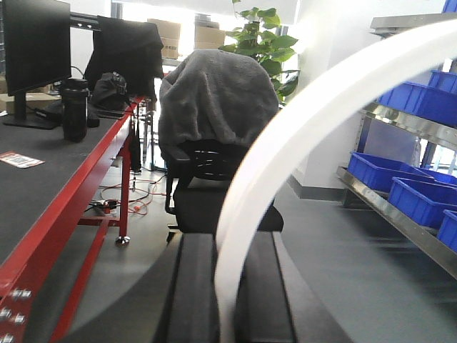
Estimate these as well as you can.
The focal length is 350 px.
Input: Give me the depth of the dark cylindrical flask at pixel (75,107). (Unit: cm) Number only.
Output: 117.2
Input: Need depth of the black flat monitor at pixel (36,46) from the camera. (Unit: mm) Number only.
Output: 1236
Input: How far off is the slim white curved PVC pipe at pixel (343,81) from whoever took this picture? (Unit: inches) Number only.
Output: 3.0
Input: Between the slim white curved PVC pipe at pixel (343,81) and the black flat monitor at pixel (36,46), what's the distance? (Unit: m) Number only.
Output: 1.383
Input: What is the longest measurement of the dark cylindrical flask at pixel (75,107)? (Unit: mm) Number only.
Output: 210
